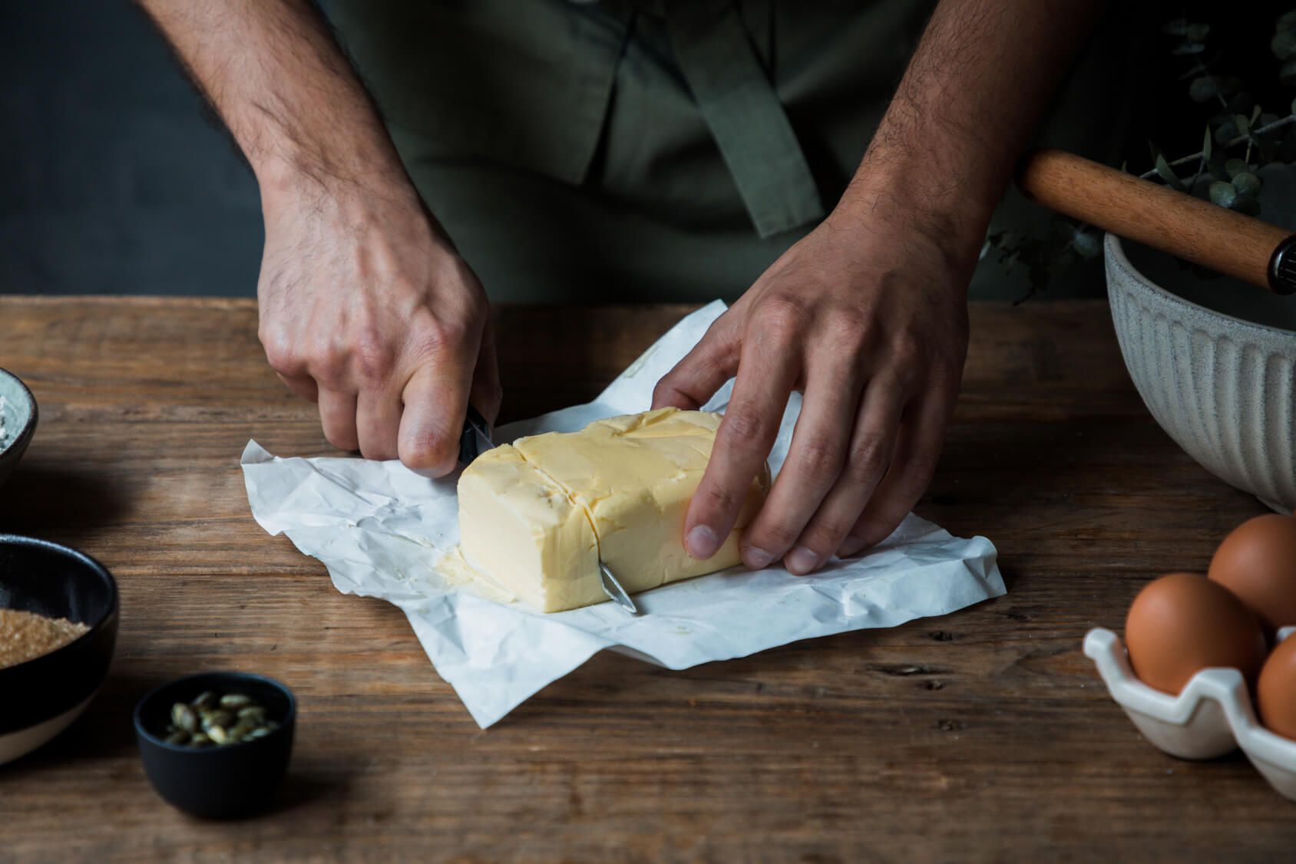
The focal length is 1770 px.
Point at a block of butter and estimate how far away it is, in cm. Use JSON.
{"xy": [591, 506], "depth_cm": 67.6}
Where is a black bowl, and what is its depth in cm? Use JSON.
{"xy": [216, 764], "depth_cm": 54.5}
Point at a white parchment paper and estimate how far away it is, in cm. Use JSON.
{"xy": [543, 649], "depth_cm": 63.9}
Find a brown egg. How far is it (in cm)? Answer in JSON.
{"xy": [1190, 631], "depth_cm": 56.8}
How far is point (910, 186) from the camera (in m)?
0.764
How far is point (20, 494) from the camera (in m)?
0.756
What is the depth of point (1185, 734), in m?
0.578
